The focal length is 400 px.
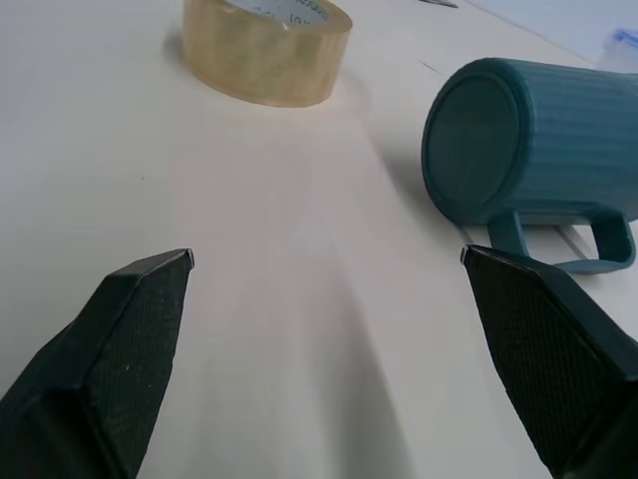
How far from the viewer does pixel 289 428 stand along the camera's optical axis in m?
0.116

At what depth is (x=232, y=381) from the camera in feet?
0.393

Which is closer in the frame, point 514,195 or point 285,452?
point 285,452

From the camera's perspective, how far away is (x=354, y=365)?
13.4 cm

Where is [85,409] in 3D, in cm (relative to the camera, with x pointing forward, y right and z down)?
(5.5, -3.2, 2.4)

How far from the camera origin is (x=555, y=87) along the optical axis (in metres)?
0.166

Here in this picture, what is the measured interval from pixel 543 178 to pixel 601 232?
68 millimetres

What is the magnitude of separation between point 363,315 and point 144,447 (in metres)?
0.095

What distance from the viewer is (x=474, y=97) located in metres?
0.183

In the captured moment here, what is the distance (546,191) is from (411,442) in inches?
4.78

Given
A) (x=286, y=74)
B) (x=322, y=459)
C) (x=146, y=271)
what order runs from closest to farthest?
(x=146, y=271) < (x=322, y=459) < (x=286, y=74)

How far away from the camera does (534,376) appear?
71 mm

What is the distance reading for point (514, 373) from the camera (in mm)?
77

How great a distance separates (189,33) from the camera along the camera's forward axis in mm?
241

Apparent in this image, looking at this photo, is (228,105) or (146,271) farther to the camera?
(228,105)

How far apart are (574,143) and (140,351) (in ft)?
0.594

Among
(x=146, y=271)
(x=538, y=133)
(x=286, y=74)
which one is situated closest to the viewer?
(x=146, y=271)

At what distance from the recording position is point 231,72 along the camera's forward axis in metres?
0.239

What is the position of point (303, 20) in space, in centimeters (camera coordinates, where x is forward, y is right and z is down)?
(27.2, -0.7, -15.2)

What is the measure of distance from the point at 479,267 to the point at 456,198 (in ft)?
0.361

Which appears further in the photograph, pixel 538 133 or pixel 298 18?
pixel 298 18

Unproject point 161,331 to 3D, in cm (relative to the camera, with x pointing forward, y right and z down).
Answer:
(7.9, -3.1, 1.9)

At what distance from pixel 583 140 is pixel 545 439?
14.5 cm
